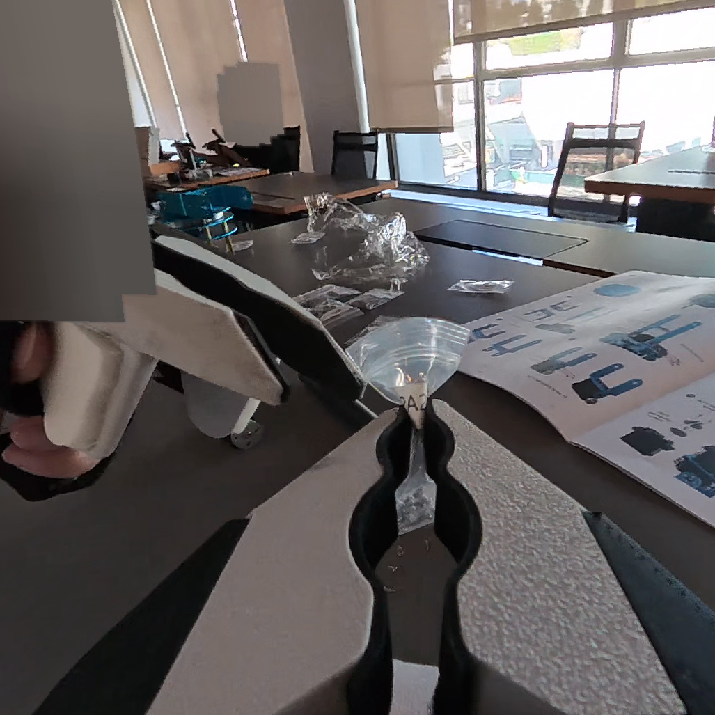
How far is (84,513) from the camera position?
339 millimetres

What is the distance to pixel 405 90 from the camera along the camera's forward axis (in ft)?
17.105

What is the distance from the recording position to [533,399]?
0.360 metres

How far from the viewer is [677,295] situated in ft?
1.590

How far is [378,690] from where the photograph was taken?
0.230 ft

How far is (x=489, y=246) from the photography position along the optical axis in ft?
2.510

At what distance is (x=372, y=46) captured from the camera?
5.354m

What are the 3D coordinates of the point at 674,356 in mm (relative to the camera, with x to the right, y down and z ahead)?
(231, 0, 385)

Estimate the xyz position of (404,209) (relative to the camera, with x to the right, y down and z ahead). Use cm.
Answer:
(9.6, -25.0, 105.8)

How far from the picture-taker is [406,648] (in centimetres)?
21.1

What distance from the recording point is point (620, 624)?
0.218 ft

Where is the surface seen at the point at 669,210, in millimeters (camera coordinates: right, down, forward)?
(791, -356, 1403)
